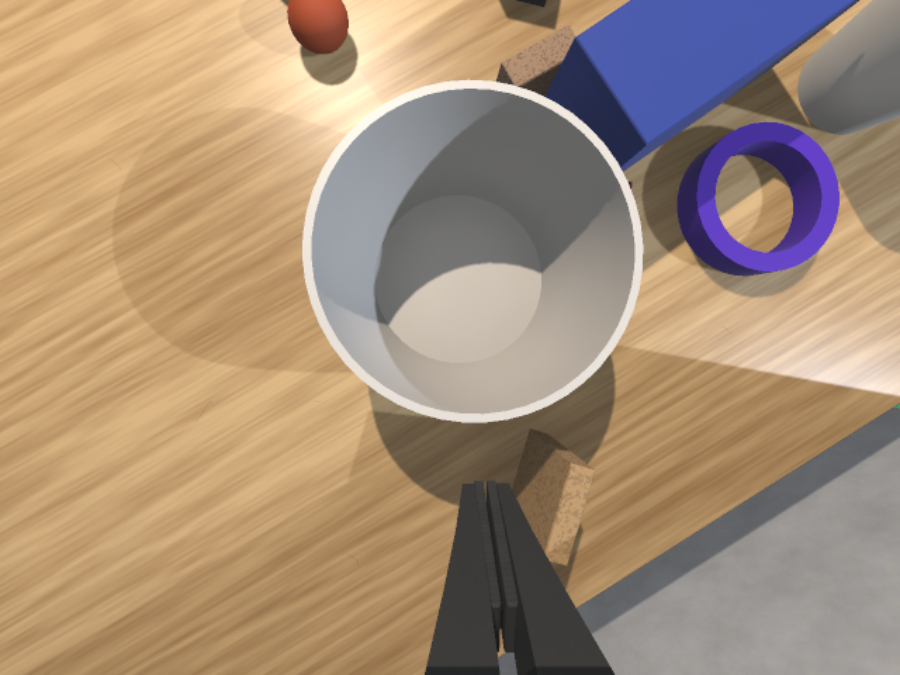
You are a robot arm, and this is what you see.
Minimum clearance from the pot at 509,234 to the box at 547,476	3.7 centimeters
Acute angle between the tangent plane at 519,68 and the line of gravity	90 degrees
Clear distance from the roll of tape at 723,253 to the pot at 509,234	9.6 centimeters
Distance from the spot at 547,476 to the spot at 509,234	16.2 centimeters
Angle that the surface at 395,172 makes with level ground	79 degrees
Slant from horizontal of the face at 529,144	83 degrees
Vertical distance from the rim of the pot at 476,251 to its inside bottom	10.2 centimeters
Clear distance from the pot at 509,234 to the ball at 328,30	10.1 centimeters
